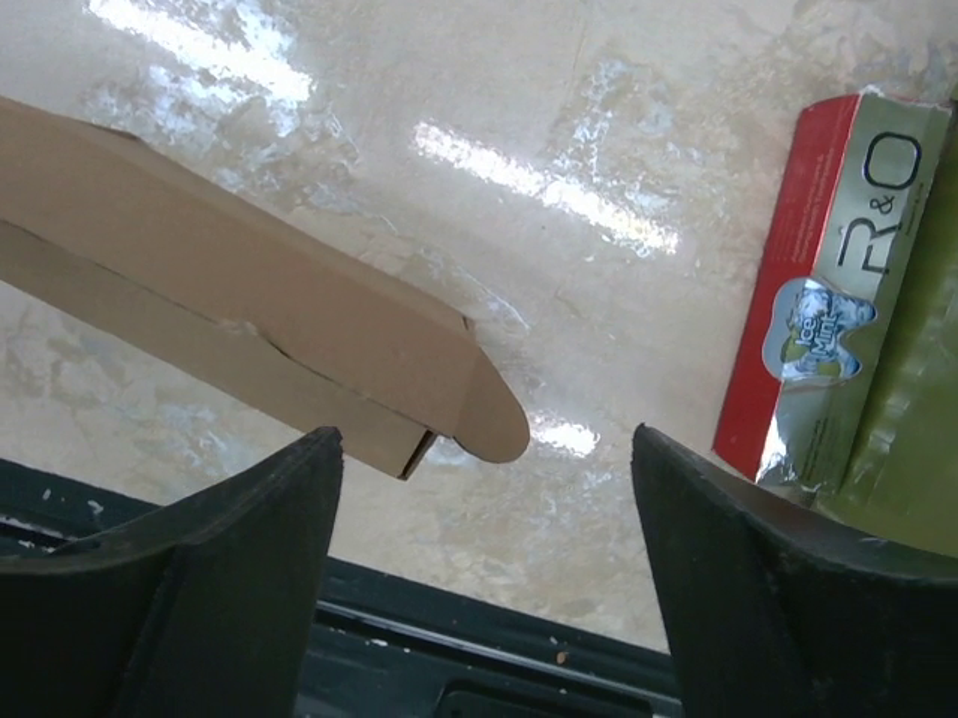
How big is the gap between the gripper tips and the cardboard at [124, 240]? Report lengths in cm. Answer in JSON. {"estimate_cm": 11.5}
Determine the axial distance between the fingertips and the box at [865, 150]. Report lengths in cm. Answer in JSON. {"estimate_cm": 15.7}
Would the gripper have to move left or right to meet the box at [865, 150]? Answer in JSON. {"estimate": "right"}
